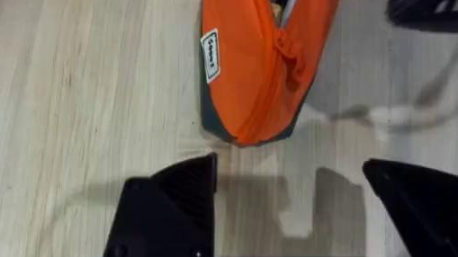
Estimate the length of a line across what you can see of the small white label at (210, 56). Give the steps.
Real span ≈ 3.7 cm
Endpoints: (208, 32), (212, 80)
Span in the image = √((212 − 208)² + (80 − 32)²) = 48 px
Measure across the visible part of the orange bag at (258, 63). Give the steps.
Real span ≈ 8.6 cm
Endpoints: (203, 63), (318, 63)
Span in the image = 318 − 203 = 115 px
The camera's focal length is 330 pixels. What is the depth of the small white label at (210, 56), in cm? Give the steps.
Depth = focal length × real span ÷ span in the image = 330 × 3.7 ÷ 48 = 25.4 cm
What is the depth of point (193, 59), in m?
0.30
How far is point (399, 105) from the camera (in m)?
0.30
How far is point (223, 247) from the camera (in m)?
0.27
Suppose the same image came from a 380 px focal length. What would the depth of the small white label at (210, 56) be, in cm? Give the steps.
Depth = focal length × real span ÷ span in the image = 380 × 3.7 ÷ 48 = 29.3 cm
